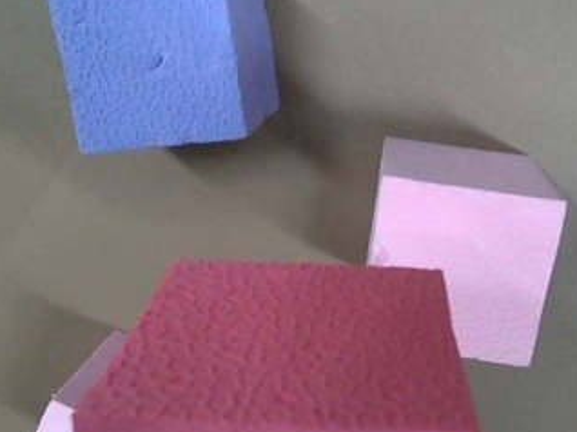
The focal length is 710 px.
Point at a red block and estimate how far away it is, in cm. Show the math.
Position in the image: (280, 405)
Edges: (77, 409), (477, 429)
Size in the image = √((477 - 77)² + (429 - 409)²) = 400 px
Actual size ≈ 5.7 cm
Distance = focal length · actual size / size in the image = 710 · 5.7 / 400 = 10.1 cm
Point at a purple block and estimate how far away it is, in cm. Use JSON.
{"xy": [164, 40], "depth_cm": 22.3}
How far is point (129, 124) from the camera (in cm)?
23.1
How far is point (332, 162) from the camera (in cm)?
29.0
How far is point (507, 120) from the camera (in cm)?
28.0
